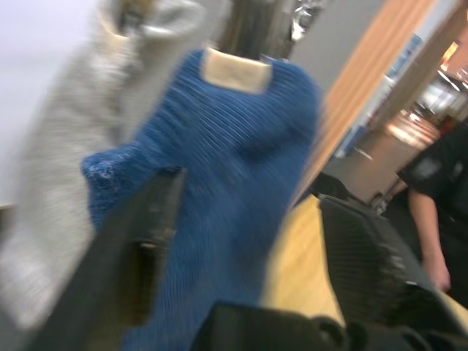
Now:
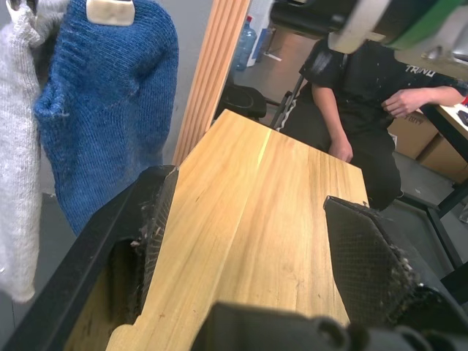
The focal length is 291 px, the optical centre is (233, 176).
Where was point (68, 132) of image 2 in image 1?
moved
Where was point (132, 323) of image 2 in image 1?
on the gripper
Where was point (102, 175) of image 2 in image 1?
moved
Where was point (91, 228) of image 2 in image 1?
on the gripper
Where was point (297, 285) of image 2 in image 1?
out of view
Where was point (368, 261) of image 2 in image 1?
on the gripper
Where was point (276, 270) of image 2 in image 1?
out of view
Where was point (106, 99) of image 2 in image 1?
moved
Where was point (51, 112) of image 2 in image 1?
moved
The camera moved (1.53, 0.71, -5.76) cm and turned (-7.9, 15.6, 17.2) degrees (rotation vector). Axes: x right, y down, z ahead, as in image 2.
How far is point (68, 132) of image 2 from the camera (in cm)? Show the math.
In image 1: it moved, so can't triangulate
Depth by eye ≈ 9.4 cm
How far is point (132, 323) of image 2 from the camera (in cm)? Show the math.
In image 1: it moves with the camera, so can't triangulate
Depth by eye ≈ 7.0 cm
